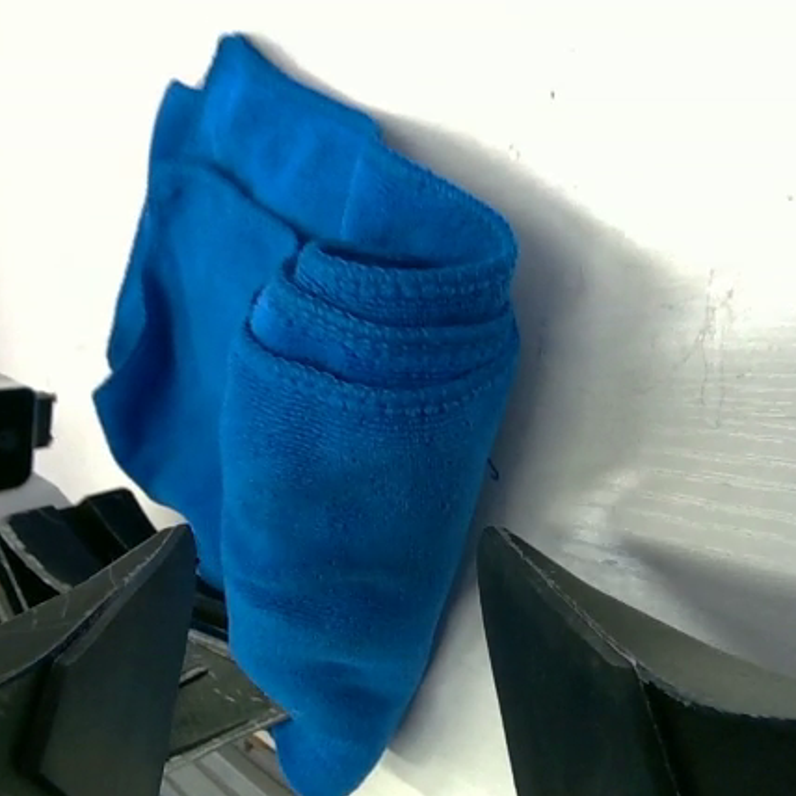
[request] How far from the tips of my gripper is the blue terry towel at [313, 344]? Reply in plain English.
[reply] The gap from the gripper tips to the blue terry towel is around 4.1 centimeters.
